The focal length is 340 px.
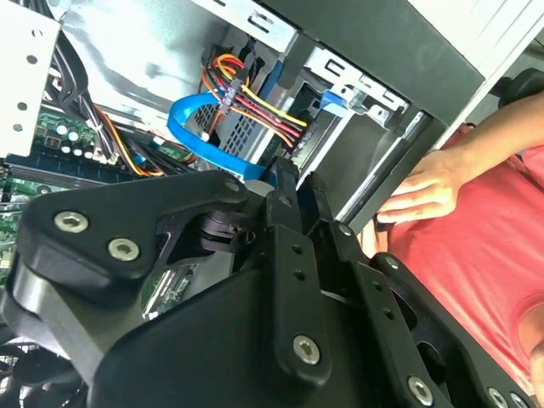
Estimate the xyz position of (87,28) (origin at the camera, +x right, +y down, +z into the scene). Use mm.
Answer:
(-143, -137, 261)

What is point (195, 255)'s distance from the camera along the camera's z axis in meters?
0.107

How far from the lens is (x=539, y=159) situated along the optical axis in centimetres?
58.3

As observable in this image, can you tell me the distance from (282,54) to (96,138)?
207 mm

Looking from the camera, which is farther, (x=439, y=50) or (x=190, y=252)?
(x=439, y=50)

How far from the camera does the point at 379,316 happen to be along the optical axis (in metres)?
0.080

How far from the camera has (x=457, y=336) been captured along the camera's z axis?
0.092m

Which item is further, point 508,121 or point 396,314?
point 508,121

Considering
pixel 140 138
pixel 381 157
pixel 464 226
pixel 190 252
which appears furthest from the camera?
pixel 464 226

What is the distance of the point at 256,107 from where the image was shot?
7.40 inches

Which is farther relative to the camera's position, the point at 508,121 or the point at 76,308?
the point at 508,121

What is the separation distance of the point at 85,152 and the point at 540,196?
70.1 cm

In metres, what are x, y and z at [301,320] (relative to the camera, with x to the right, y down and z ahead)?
(0.006, 0.024, 0.069)

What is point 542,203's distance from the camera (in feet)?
1.898

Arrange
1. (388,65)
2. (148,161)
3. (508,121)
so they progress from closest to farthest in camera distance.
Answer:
(388,65), (148,161), (508,121)

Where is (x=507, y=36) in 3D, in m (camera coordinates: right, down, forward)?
(0.307, -0.214, 0.431)

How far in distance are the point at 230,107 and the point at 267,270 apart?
0.424 ft

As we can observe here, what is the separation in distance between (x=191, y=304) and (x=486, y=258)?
684mm

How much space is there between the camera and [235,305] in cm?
7.4

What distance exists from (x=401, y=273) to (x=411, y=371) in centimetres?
5.0

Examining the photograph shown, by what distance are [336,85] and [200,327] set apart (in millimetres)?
162

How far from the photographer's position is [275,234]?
0.305ft

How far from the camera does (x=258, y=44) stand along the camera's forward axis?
246 millimetres
